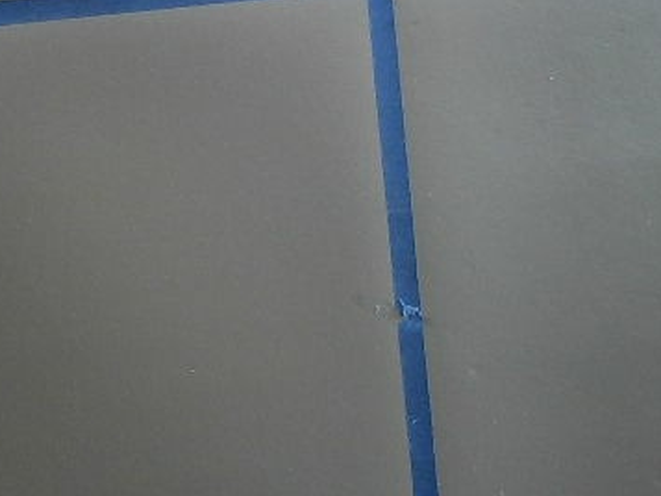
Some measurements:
Estimate the distance between the camera and the spot at pixel x=510, y=321. Use a full sentence. Answer: The spot at pixel x=510, y=321 appears at a camera distance of 35.7 centimeters.
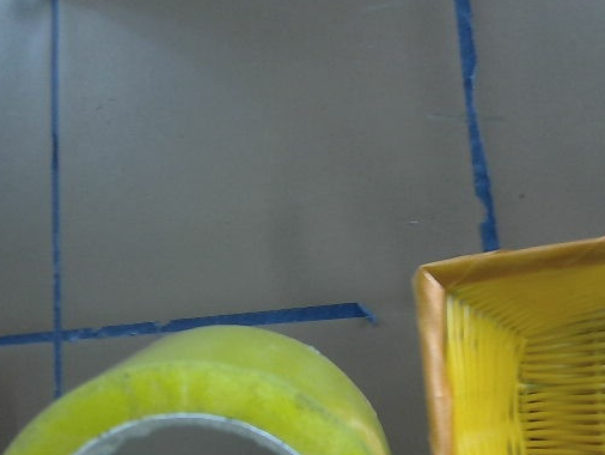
Estimate the distance between the camera and the spot at pixel x=307, y=196. Use a full sentence. Answer: The spot at pixel x=307, y=196 appears at a camera distance of 39.6 centimeters.
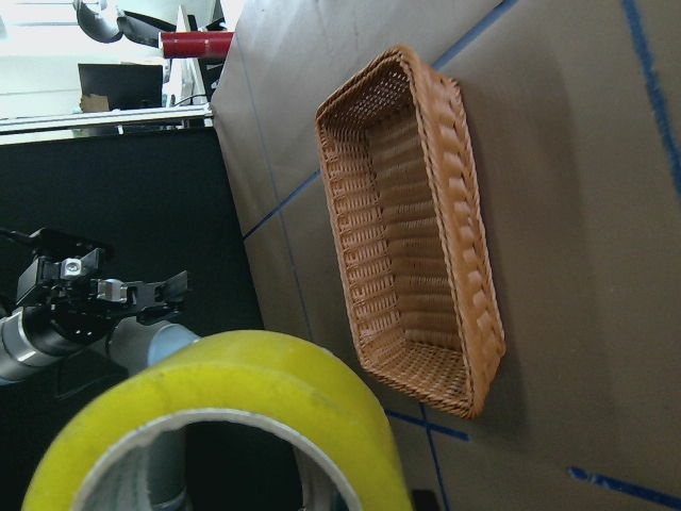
Estimate the distance between the camera and the spot at pixel x=404, y=216. Use a full sentence. Answer: The spot at pixel x=404, y=216 appears at a camera distance of 58.6 centimeters.
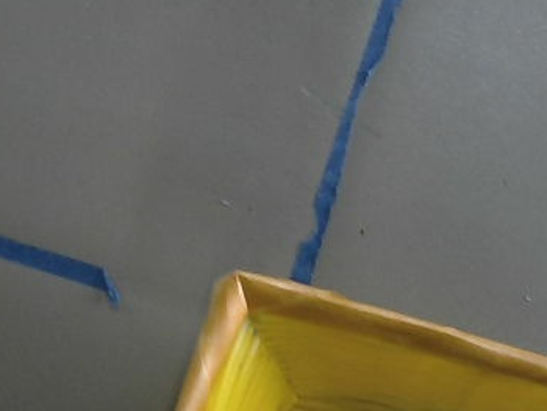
Estimate the distance between the camera and the spot at pixel x=386, y=285. Use a full sentence. Answer: The spot at pixel x=386, y=285 appears at a camera distance of 34.1 centimeters.
